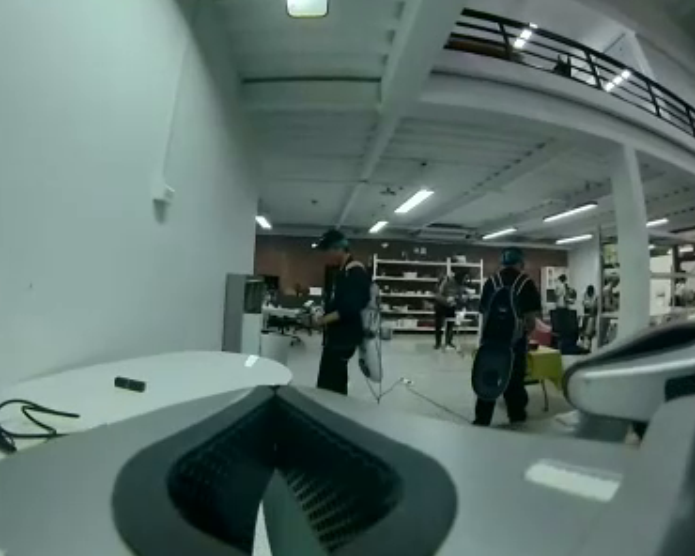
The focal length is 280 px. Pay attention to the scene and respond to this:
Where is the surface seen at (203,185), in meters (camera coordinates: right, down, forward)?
(-0.730, -0.484, 1.284)

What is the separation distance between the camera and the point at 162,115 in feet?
2.62

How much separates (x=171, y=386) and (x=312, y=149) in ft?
9.60

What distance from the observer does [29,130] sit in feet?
0.95

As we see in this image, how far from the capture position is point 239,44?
4.629ft

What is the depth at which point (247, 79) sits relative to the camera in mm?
1790

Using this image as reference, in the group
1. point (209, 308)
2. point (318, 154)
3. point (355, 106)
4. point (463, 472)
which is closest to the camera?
point (463, 472)

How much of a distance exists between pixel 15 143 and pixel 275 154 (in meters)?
3.02

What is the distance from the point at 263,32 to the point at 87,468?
209.6 cm

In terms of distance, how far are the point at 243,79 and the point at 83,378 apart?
7.329ft

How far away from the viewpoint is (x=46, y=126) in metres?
0.33

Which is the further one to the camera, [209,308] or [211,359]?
[209,308]

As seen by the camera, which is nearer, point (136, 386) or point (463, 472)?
point (463, 472)

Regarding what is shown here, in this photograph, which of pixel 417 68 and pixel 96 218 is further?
pixel 417 68

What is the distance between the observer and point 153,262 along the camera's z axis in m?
0.87

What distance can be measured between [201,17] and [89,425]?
170.7 cm

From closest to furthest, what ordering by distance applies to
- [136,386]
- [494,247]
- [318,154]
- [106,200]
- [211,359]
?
[136,386], [106,200], [211,359], [318,154], [494,247]

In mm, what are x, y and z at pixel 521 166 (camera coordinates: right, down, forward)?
(2159, -1268, 3206)

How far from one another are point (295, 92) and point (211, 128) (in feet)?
3.04

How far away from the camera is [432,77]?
184.0 cm

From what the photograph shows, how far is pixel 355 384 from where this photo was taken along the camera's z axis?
3197 mm

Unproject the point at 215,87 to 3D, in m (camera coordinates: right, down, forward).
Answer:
(-0.700, -1.091, 1.268)

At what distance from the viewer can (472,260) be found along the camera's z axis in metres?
4.89
